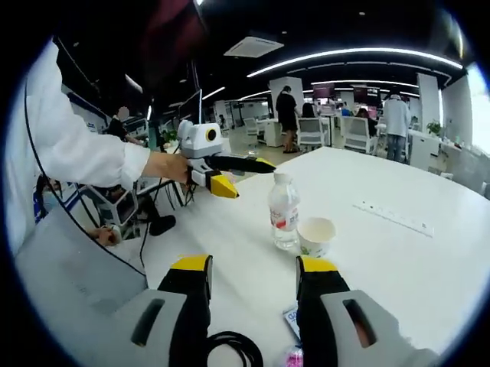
[request] Is the width of the bottle shorter than 4 cm? (yes/no)
[reply] No.
[request] the move from the paper cup near <315, 231> to the bottle near <283, 195> in camera left/right, up/down, forward/back?
[reply] 5.8 cm to the left, 6.5 cm up, 1.8 cm forward.
